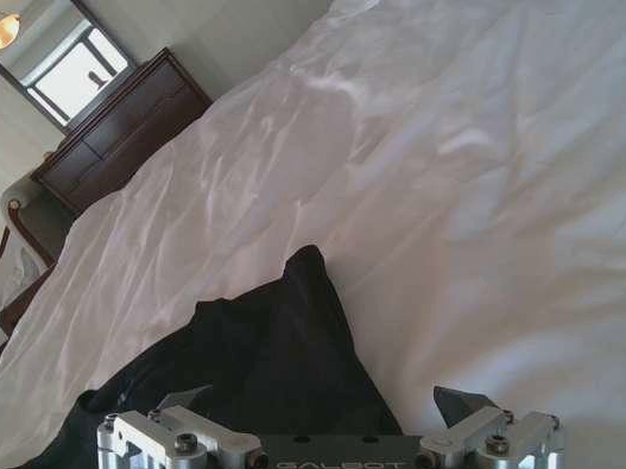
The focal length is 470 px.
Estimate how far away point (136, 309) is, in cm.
59.1
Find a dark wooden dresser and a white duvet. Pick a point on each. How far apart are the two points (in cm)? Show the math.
Dark wooden dresser: pixel (156, 103), depth ~ 276.9 cm
White duvet: pixel (478, 159), depth ~ 36.0 cm
Offset in the image plane ~ 142.6 cm
Depth offset = 276.9 - 36.0 = 240.9 cm
Distance = sqrt(offset in the image plane**2 + depth offset**2) = sqrt(142.6**2 + 240.9**2) = 279.9 cm
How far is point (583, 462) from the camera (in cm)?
17.9
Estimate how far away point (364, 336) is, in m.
0.308
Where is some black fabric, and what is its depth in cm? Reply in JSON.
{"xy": [272, 349], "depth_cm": 34.8}
